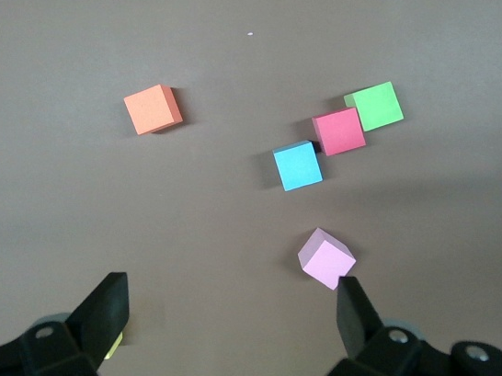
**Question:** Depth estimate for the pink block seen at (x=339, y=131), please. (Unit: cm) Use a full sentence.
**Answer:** The pink block seen at (x=339, y=131) appears at a camera distance of 53 cm.

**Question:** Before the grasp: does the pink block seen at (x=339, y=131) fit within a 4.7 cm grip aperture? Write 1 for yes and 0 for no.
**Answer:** 0

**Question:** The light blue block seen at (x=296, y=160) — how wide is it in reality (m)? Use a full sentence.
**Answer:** The width of the light blue block seen at (x=296, y=160) is 0.06 m.

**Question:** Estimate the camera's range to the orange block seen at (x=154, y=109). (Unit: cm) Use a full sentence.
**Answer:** The z-distance from the camera to the orange block seen at (x=154, y=109) is 53 cm.

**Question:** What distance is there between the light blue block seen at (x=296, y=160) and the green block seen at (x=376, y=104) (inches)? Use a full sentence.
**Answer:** From the light blue block seen at (x=296, y=160) to the green block seen at (x=376, y=104) it is 6 in.

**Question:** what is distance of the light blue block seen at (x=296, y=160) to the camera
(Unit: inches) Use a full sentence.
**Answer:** The light blue block seen at (x=296, y=160) sits 21 in from the camera.

